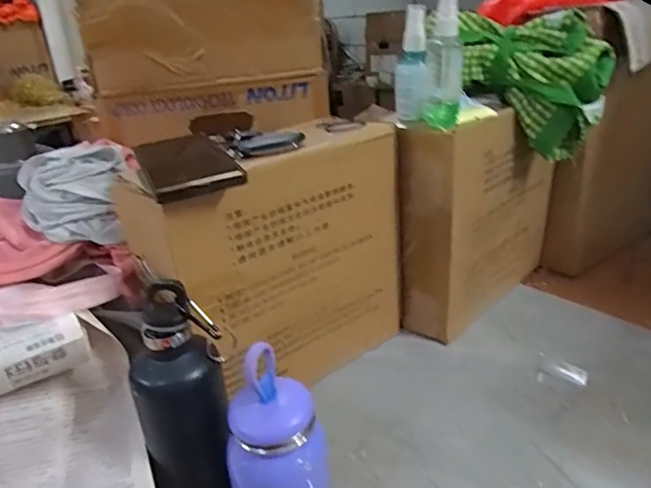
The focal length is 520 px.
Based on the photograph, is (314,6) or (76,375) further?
(314,6)

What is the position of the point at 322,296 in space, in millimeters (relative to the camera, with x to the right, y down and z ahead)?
(-3, 59, 589)

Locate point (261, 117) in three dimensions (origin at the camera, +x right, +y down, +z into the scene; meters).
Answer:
(-0.091, -0.181, 0.741)

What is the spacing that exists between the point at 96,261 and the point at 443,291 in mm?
413

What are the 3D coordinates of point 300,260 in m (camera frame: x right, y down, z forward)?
(-0.027, 0.017, 0.550)

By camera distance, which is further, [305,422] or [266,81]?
[266,81]

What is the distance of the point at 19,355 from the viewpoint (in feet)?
1.24

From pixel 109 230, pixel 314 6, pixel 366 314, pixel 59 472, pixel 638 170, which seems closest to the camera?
pixel 59 472

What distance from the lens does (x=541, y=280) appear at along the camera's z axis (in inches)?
33.37

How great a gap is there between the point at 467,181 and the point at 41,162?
18.57 inches

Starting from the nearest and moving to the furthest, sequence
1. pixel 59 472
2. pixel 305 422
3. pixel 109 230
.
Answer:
pixel 305 422
pixel 59 472
pixel 109 230

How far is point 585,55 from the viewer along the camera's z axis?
60.1 cm

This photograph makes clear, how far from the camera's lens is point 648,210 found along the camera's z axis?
3.051 ft

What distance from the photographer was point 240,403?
371 mm

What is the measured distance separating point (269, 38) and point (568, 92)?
40.4 centimetres

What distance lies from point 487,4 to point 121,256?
628 mm

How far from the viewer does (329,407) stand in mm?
563

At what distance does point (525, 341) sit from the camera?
66.0 centimetres

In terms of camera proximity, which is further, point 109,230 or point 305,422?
point 109,230

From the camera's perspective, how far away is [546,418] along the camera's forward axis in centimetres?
55.1

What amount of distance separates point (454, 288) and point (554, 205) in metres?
0.27

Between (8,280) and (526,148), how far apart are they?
0.63 metres

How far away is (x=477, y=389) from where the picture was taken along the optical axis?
23.41 inches
